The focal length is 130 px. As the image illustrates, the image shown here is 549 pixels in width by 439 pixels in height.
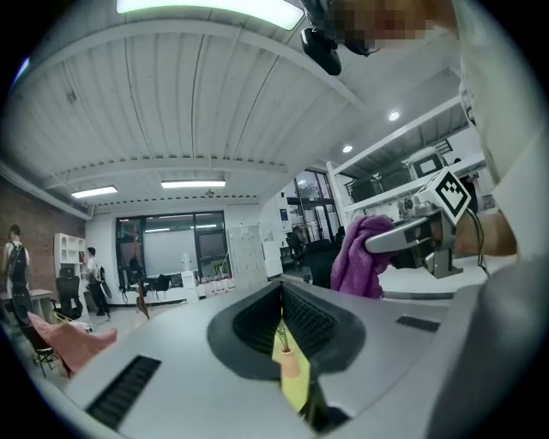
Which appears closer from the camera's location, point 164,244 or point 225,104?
point 225,104

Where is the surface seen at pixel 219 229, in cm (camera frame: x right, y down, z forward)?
(-186.6, 32.9, 398.3)

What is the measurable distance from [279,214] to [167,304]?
4524mm

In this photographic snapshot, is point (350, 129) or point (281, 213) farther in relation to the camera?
point (281, 213)

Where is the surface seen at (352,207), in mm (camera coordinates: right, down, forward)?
(745, -112, 1178)

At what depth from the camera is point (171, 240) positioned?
10.496ft

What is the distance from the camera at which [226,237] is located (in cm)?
387.8

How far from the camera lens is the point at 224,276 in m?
3.650

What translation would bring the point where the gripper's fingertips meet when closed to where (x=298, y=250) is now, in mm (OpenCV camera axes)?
(644, 920, 3778)

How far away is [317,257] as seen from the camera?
6.263 ft

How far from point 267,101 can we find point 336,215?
6.753m

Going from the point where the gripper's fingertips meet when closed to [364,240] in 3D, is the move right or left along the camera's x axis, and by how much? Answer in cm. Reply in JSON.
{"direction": "right", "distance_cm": 12.4}

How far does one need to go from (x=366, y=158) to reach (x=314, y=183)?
5.928 meters

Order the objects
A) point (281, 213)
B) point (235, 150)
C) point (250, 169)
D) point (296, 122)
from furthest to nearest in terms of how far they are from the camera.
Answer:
point (281, 213) → point (250, 169) → point (235, 150) → point (296, 122)

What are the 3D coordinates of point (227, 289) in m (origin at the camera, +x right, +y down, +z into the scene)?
(-1.365, 1.957, 3.225)

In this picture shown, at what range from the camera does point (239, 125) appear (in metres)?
1.600

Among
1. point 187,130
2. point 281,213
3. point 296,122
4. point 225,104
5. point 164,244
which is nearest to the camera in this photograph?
point 225,104

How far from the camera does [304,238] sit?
5196 mm

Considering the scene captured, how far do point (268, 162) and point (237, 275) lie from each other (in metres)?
2.961

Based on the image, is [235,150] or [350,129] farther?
[235,150]

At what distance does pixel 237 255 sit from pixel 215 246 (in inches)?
37.30

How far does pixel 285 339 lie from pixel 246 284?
133.82 inches

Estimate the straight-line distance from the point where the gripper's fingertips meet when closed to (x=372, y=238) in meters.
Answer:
0.141

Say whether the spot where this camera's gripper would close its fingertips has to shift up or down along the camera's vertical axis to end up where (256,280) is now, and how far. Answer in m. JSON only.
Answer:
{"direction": "down", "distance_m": 1.696}

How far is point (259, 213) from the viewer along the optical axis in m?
4.510

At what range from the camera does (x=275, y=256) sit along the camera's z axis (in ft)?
12.677

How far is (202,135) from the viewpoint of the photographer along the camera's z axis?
157.0cm
